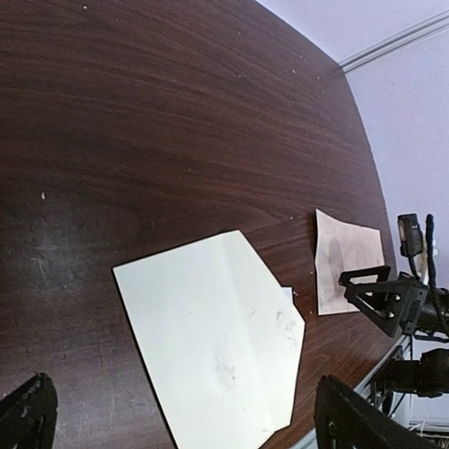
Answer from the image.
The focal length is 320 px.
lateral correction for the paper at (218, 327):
right
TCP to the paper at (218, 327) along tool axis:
14.3 cm
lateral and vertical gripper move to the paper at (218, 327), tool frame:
right: 2.9 cm, down: 9.5 cm
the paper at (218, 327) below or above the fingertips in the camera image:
above
